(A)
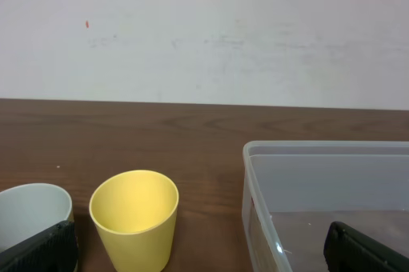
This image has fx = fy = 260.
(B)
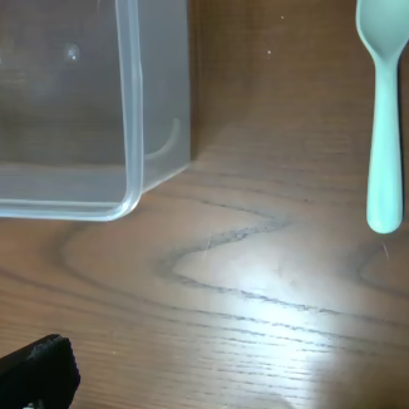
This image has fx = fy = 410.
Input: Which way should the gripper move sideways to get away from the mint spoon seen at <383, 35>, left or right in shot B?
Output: Left
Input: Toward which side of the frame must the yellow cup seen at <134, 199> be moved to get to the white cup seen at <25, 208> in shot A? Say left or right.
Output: Left
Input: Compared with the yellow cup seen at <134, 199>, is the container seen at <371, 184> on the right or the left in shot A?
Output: Right
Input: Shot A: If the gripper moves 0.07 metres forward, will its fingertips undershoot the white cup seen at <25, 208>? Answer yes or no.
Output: Yes
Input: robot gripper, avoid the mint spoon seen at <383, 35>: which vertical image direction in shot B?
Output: Down
